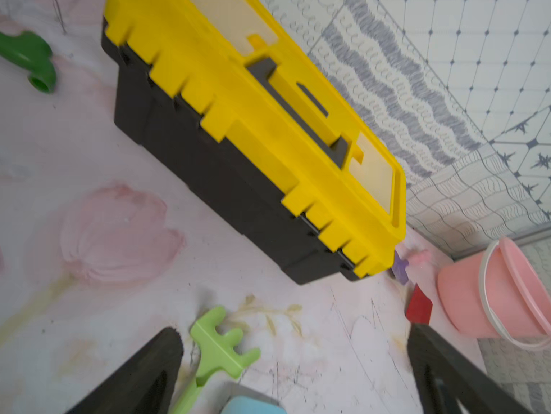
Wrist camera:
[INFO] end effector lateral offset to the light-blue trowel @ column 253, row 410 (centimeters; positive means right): -4.2
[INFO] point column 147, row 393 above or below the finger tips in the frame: below
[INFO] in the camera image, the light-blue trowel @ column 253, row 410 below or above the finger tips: below
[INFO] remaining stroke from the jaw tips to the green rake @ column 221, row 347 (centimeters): 10.2
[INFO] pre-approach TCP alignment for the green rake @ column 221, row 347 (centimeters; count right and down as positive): (-7.8, +15.7)
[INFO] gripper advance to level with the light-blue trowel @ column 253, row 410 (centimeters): 6.8
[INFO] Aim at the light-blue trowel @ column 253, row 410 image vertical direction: down
